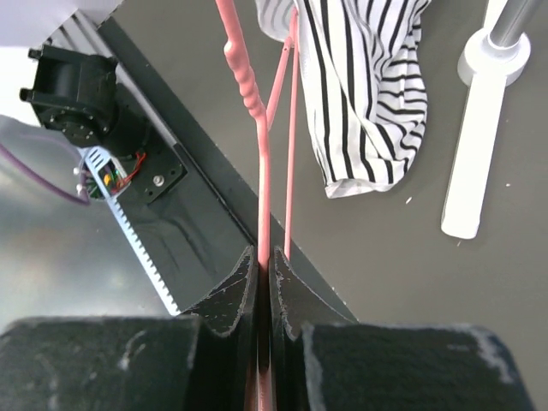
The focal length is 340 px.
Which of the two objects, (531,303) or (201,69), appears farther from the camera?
(201,69)

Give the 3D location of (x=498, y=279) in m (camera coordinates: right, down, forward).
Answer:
(0.205, 0.065, 0.302)

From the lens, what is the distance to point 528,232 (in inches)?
11.92

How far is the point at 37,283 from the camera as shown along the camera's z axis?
466 mm

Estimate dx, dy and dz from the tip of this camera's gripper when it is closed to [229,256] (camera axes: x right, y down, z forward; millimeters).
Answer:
(-48, 35, 237)

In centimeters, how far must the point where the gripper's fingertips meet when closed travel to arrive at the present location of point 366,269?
21.9

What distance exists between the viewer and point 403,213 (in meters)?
0.340

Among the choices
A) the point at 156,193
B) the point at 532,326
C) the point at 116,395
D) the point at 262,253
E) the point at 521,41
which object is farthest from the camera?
the point at 156,193

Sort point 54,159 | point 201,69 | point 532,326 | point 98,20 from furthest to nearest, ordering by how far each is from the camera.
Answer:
1. point 98,20
2. point 54,159
3. point 201,69
4. point 532,326

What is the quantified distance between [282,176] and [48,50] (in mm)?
268

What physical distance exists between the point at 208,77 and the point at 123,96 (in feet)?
0.442

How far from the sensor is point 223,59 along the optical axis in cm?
45.6

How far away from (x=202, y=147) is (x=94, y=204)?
6.89 inches

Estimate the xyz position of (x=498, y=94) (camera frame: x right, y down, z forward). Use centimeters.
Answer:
(21.5, -10.9, 31.7)

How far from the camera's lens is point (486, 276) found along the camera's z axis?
0.306 metres

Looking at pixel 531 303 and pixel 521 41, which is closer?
pixel 531 303

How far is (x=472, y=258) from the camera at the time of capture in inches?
12.30

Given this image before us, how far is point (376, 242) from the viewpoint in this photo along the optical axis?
343mm

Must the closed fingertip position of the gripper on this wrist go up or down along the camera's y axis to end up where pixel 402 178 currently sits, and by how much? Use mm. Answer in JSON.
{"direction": "up", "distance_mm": 51}

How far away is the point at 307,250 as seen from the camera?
36.4 centimetres

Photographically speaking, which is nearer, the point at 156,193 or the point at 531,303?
the point at 531,303

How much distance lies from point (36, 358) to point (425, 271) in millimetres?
340

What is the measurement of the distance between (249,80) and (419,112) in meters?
0.274

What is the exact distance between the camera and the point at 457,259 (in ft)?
1.037

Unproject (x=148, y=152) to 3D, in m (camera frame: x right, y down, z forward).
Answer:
(-0.168, -0.074, 0.447)

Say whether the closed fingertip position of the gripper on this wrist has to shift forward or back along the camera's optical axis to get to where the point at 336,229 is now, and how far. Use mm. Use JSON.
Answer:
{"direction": "forward", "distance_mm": 210}

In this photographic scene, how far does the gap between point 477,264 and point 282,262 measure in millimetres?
268
